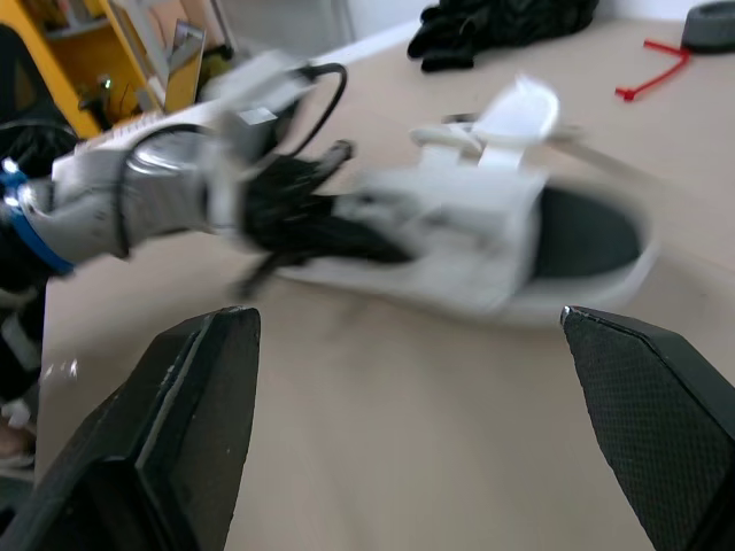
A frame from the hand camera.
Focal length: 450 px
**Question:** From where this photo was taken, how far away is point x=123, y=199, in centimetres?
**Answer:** The camera is 28.5 cm from point x=123, y=199.

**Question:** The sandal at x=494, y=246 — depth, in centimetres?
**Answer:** 24.0 cm or so.

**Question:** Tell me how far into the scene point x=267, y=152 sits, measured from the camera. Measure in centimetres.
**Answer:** Around 26.2 cm.

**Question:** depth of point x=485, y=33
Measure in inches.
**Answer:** About 25.0 in from the camera.

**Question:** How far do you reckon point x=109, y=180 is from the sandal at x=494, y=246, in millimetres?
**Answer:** Around 238 mm.

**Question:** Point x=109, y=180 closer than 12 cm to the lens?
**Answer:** no

